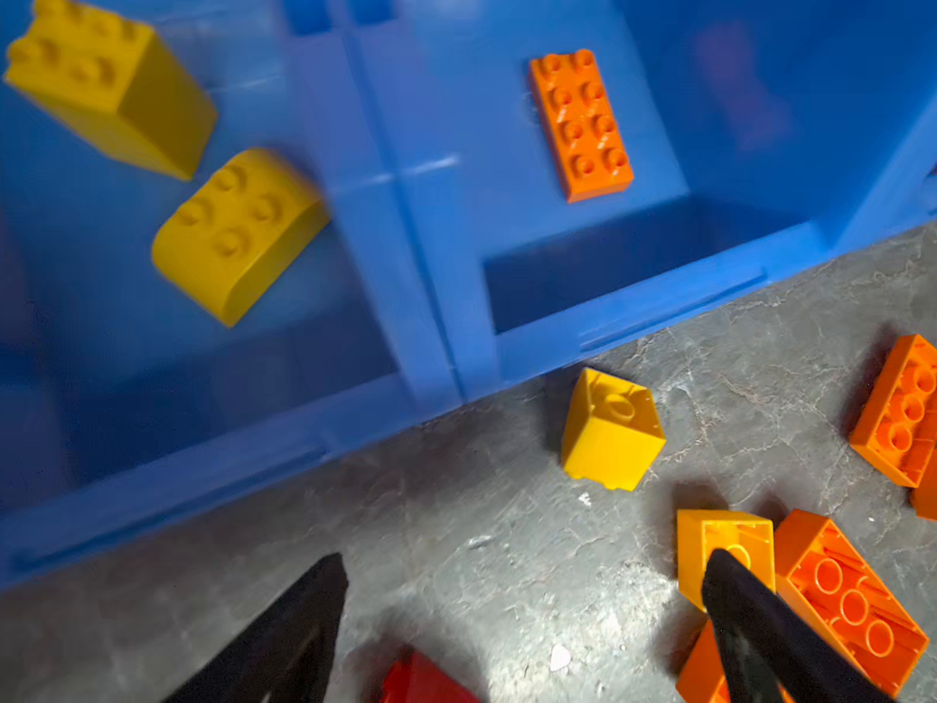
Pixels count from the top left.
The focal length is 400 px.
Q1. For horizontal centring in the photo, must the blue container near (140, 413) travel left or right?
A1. Right.

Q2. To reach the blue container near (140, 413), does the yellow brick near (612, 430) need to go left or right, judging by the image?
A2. Left.

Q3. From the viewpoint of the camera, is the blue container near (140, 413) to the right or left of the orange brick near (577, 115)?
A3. Left.

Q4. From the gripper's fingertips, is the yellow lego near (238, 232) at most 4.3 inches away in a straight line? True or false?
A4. False.

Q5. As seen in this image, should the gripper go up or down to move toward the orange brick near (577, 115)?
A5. Up.

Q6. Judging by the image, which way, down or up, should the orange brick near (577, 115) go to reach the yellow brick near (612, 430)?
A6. Down.

